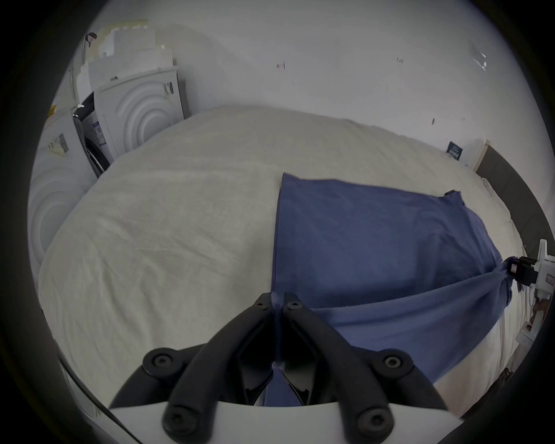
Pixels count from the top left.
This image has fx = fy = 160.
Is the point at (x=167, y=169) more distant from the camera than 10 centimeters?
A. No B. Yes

B

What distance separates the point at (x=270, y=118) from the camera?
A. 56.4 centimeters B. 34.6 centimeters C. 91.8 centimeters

A

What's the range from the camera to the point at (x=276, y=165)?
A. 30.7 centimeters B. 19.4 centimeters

A

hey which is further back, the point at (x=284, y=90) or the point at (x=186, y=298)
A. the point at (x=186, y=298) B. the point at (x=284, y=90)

B

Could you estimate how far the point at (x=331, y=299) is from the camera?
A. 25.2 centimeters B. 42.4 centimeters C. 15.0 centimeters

C

